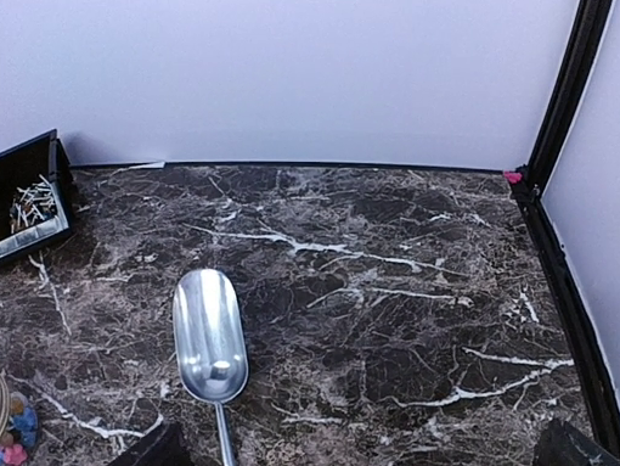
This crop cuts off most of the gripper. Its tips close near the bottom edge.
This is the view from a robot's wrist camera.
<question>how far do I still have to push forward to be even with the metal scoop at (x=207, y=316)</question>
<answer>19.9 centimetres</answer>
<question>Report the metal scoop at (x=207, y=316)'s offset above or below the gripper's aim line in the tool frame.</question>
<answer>down 10.9 centimetres</answer>
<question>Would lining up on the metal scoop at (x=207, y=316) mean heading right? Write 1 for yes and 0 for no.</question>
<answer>0</answer>
